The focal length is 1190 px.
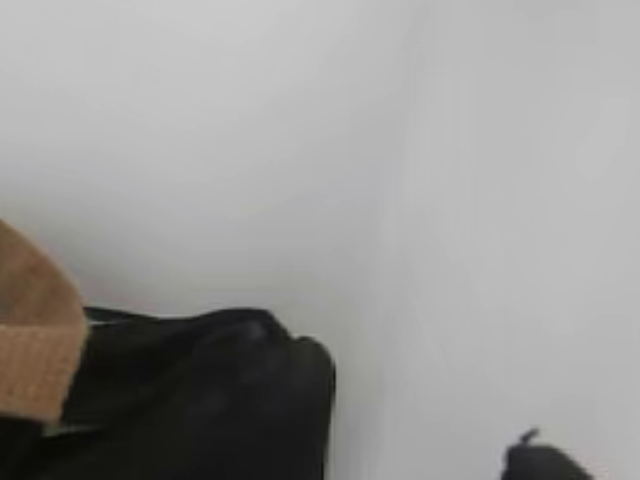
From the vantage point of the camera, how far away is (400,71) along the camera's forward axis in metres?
0.40

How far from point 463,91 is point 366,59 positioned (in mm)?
33

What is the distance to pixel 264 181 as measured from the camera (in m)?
0.39

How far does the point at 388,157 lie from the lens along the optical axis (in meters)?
0.39

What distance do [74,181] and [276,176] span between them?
2.62 inches

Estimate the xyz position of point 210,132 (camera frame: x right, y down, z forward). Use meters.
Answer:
(-0.036, -0.035, 0.393)

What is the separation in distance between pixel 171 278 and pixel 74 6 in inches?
3.95

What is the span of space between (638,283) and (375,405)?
0.09m

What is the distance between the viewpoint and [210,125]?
394 mm

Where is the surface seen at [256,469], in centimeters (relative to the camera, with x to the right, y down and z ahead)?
(-1.8, 6.5, 33.4)

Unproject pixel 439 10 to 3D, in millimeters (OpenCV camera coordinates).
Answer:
(39, -75, 401)

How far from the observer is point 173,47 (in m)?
0.40

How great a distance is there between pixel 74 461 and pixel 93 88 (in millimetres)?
132

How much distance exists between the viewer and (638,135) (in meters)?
0.39

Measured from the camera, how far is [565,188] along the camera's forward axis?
1.273 ft

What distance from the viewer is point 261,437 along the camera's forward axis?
33.7 cm

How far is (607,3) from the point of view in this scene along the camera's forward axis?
0.40 metres

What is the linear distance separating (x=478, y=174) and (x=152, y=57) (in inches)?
4.50
